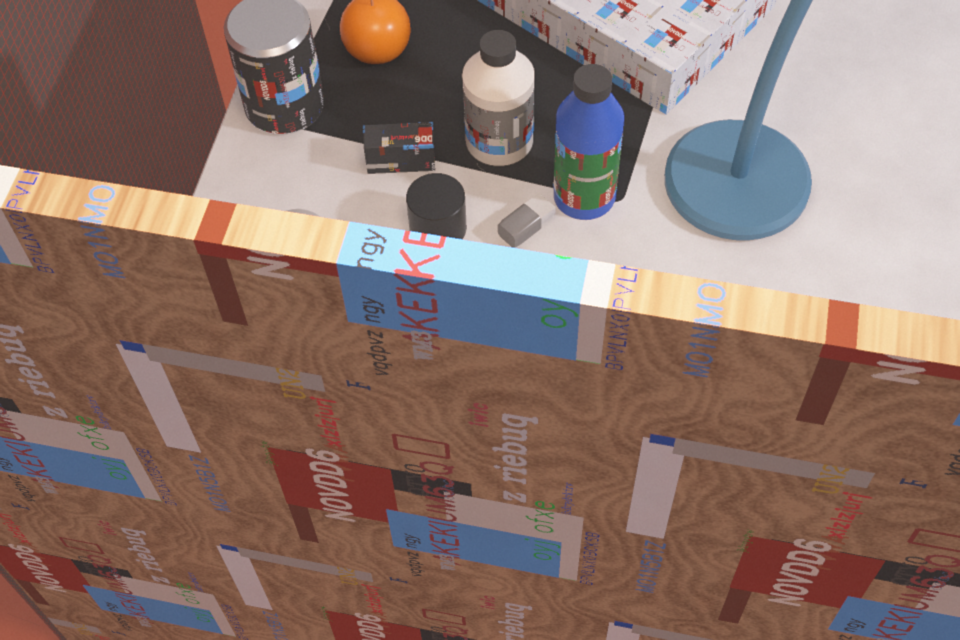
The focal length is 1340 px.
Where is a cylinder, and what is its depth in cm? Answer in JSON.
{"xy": [437, 206], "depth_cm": 111.6}
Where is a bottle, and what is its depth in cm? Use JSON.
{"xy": [498, 101], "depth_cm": 112.2}
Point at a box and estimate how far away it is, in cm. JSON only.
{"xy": [399, 148], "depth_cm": 116.4}
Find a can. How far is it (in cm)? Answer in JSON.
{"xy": [275, 64], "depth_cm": 113.7}
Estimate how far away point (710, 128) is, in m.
1.190
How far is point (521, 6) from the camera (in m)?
1.259
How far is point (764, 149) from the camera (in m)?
1.176
